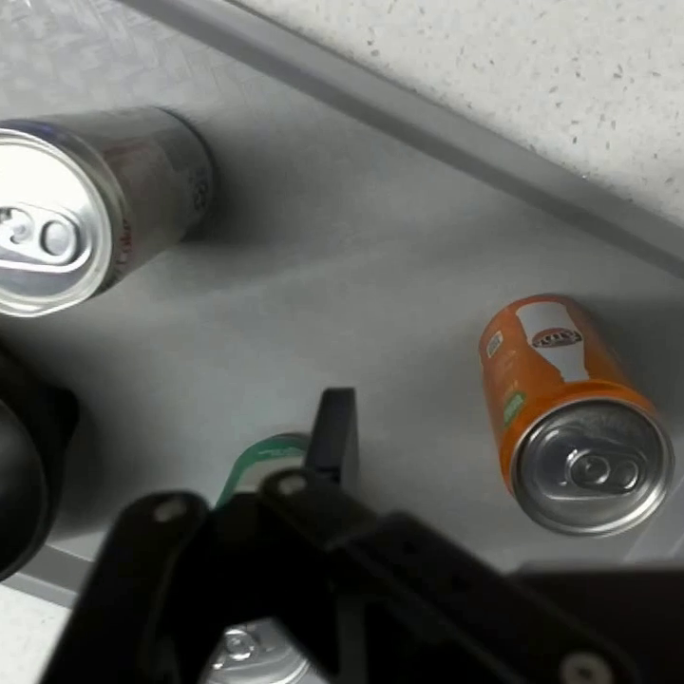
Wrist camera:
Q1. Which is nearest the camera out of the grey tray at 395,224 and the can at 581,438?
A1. the can

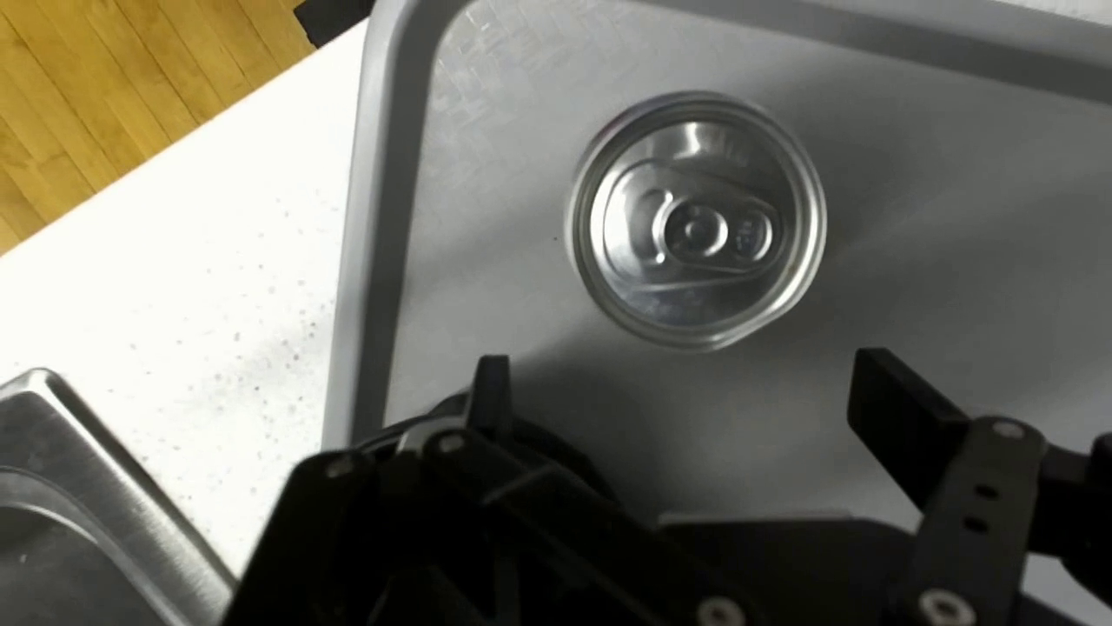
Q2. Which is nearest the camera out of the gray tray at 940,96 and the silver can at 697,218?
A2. the silver can

